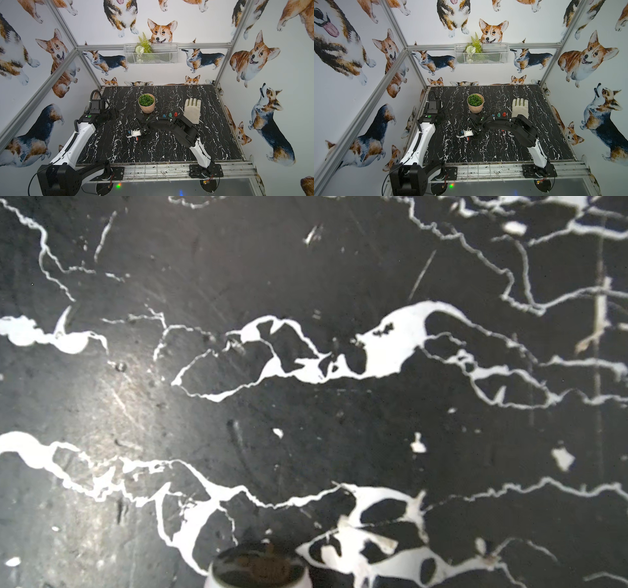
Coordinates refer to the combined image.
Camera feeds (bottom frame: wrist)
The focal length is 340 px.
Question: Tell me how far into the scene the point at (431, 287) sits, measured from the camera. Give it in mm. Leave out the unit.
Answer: 111

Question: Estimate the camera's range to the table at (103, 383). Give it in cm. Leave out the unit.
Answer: 9

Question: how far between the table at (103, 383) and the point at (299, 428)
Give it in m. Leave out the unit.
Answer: 0.06

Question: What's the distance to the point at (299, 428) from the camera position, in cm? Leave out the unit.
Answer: 10

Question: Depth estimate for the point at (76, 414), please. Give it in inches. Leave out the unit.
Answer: 4

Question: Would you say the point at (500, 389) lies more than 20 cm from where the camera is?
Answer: no

